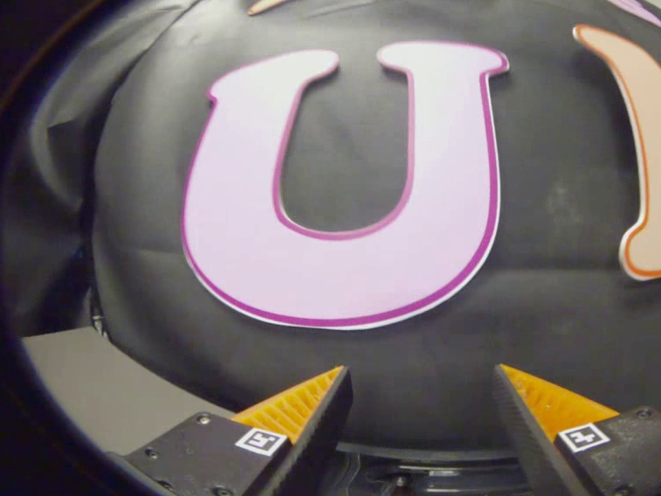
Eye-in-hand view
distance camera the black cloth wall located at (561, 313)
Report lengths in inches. 5.8 inches
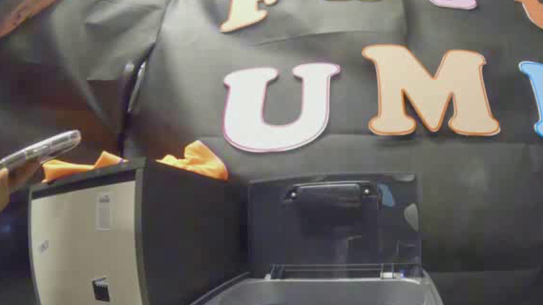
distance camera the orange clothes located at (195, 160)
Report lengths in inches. 26.7 inches
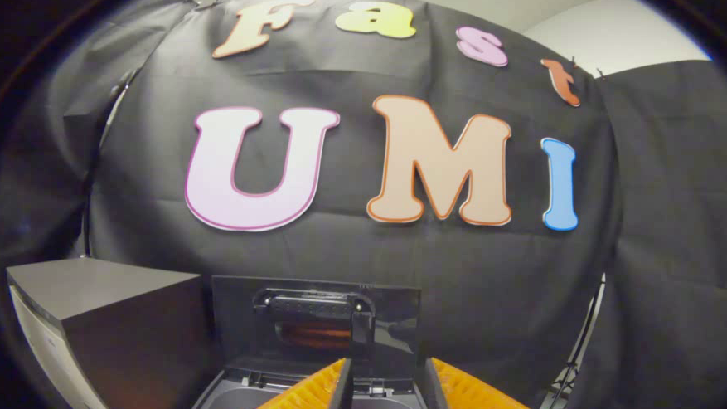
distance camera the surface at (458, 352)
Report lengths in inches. 19.9 inches
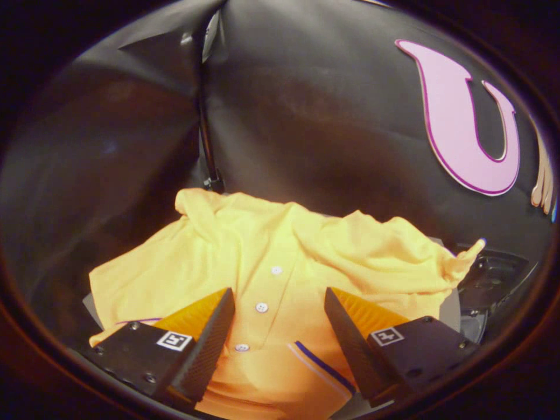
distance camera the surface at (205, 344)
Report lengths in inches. 2.6 inches
